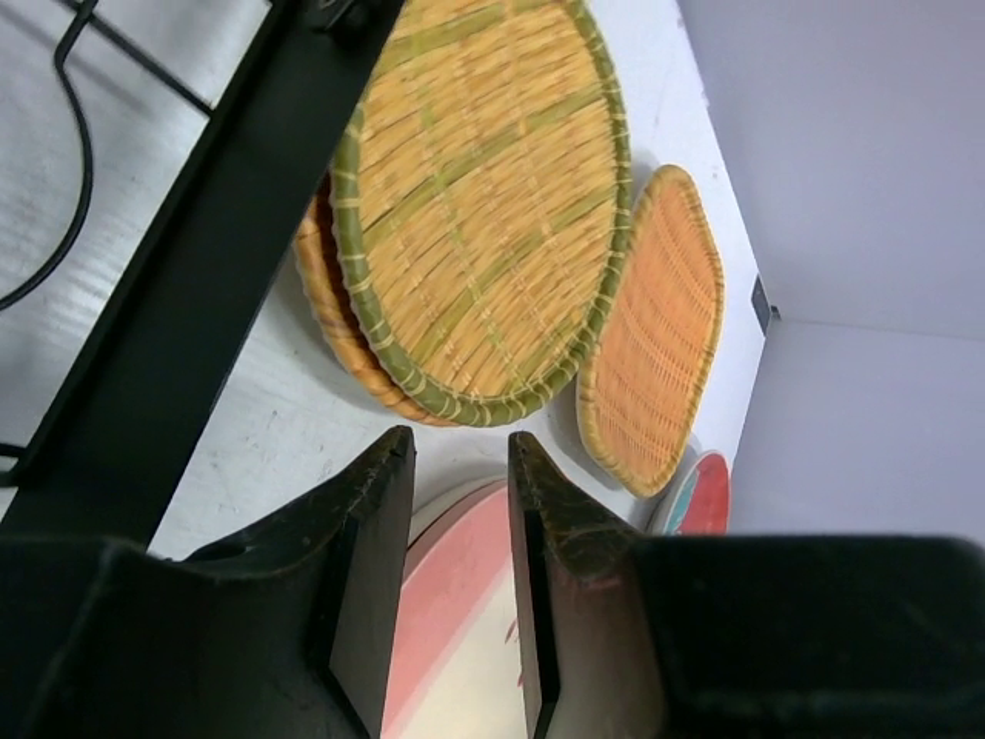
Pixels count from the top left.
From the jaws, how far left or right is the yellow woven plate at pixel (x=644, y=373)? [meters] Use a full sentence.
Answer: The sideways correction needed to align the end effector with the yellow woven plate at pixel (x=644, y=373) is 0.122m to the right.
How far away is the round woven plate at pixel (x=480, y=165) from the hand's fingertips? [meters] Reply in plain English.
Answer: Straight-line range from the fingertips to the round woven plate at pixel (x=480, y=165): 0.130m.
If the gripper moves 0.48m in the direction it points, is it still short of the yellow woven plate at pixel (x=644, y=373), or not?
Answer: No.
